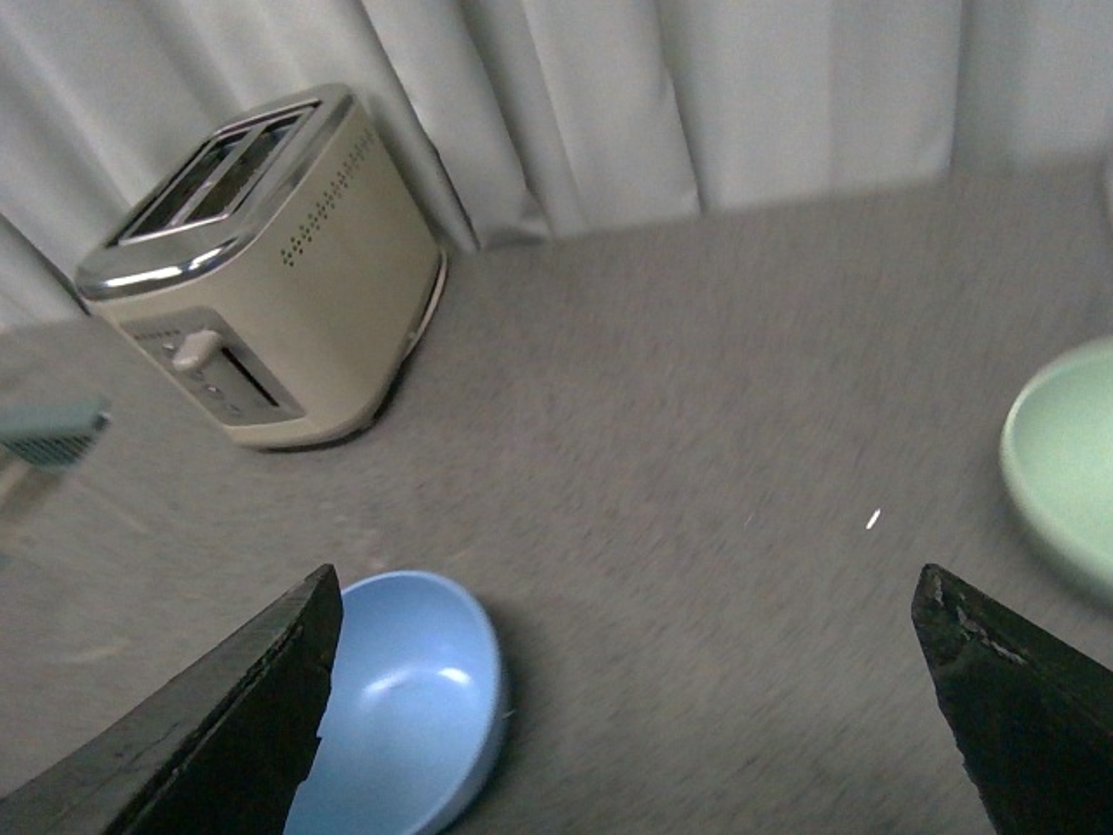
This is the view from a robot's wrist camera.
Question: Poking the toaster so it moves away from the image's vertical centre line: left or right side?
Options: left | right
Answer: right

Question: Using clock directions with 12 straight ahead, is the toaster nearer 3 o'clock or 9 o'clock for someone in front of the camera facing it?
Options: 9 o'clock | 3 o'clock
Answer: 3 o'clock

